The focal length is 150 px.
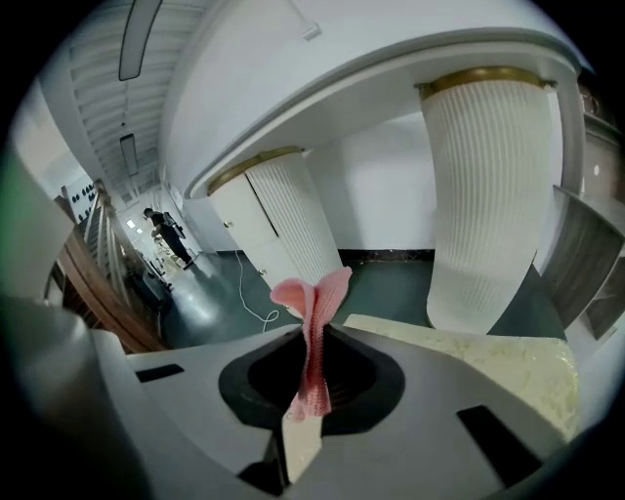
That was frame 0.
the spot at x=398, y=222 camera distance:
27 in.
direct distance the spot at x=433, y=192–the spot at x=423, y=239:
10 in.
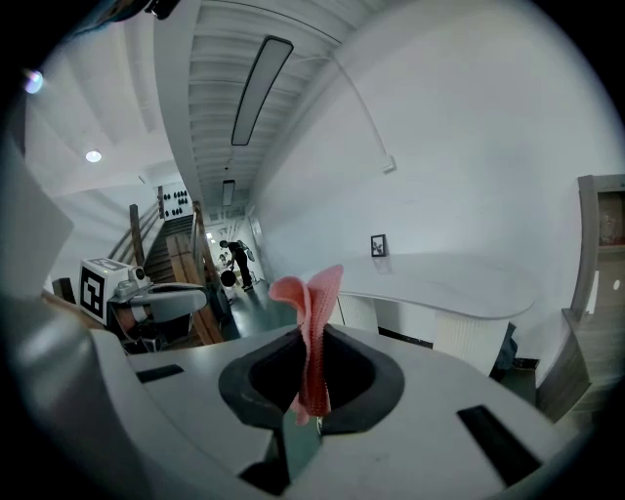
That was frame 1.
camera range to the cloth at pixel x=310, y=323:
4 in.
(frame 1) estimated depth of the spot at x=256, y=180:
109 in.
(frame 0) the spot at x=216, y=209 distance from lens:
17 in.
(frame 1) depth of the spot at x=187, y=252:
35 in.
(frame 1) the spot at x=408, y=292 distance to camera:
17 in.
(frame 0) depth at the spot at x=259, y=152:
13 in.
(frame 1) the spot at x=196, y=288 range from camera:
7 in.
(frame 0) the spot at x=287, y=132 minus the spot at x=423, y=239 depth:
-16 in.
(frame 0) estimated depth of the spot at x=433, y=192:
20 in.
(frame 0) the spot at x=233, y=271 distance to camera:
64 in.
